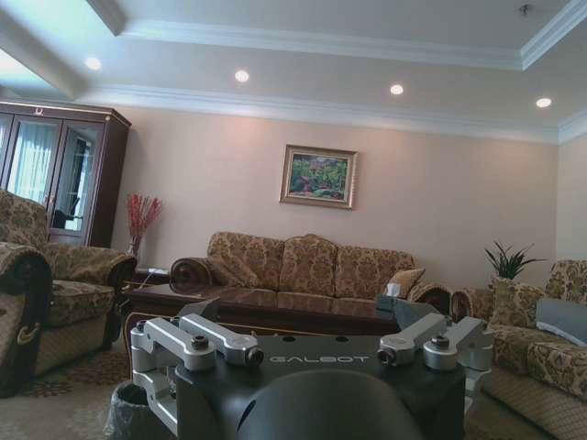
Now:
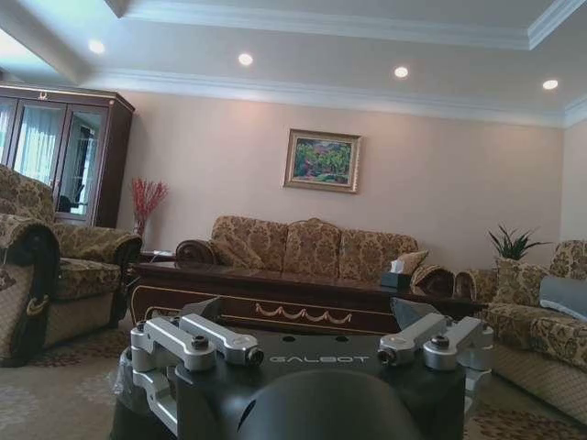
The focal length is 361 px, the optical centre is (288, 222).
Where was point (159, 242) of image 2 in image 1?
[154, 258]
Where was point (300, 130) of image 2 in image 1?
[296, 146]
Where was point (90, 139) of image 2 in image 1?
[85, 155]
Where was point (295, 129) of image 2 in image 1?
[291, 145]
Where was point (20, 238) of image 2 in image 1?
[12, 267]
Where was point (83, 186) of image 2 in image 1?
[78, 199]
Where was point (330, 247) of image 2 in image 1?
[327, 264]
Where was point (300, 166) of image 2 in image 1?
[296, 181]
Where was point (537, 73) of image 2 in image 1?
[530, 92]
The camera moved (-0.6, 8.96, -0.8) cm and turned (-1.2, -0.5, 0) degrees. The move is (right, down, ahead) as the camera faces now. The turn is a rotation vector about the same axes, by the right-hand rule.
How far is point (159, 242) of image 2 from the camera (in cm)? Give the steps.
Same point in image 1: (154, 258)
Lens distortion: small
With the camera's turn undone = (154, 258) rotated by (1.2, 0.5, 0) degrees = (158, 250)
Disparity in y = 250 - 242 = 8 px, too small to triangulate
Depth: about 387.8 cm
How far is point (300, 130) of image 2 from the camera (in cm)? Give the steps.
Same point in image 1: (296, 146)
Lens distortion: small
With the camera's turn undone = (296, 146) rotated by (1.2, 0.5, 0) degrees = (299, 138)
Disparity in y = 138 - 130 = 8 px, too small to triangulate
Depth: about 392.9 cm
